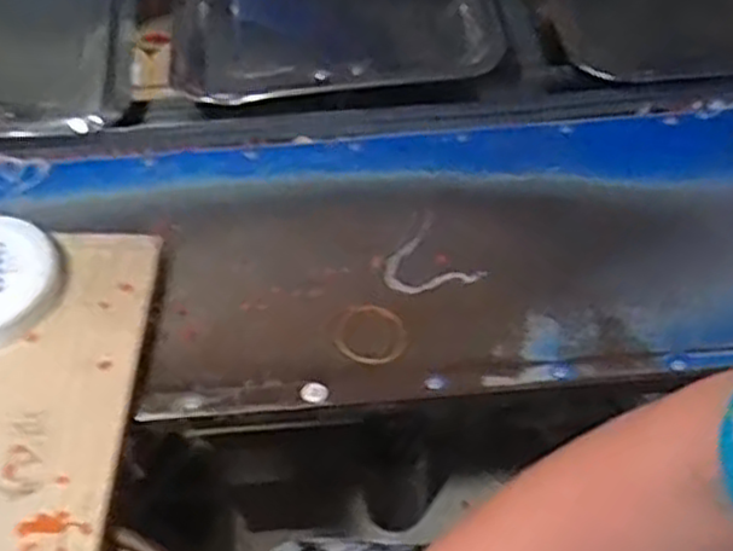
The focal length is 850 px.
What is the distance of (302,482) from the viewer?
3.734 ft

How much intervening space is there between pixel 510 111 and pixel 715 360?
268 millimetres

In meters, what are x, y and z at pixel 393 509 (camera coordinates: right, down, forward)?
(0.035, 0.315, 1.141)

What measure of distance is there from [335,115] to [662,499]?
1.441ft

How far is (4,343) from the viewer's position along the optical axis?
0.556 m

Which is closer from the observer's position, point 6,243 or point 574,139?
point 6,243

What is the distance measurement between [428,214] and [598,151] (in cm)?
15.8

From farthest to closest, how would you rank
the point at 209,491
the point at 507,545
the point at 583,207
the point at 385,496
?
the point at 385,496 → the point at 209,491 → the point at 583,207 → the point at 507,545

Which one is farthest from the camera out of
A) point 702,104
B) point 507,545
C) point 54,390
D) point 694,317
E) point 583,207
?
point 702,104

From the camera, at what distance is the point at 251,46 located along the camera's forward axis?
2.465 ft

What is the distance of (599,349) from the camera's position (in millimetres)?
582

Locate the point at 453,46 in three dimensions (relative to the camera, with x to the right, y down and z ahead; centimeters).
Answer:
(7.1, -18.8, 71.3)

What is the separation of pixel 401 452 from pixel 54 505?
1.895 feet

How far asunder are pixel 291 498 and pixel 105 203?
1.939ft

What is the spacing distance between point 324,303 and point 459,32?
0.902 feet

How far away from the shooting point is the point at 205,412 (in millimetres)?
549

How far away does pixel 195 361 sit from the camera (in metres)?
0.580

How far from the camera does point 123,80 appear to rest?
70.5 centimetres

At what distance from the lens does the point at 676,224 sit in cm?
65.8

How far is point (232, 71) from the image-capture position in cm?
72.3

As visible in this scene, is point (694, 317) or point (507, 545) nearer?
point (507, 545)

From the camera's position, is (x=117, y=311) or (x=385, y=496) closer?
(x=117, y=311)

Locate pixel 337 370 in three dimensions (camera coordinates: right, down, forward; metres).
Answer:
(-0.020, 0.064, 0.574)
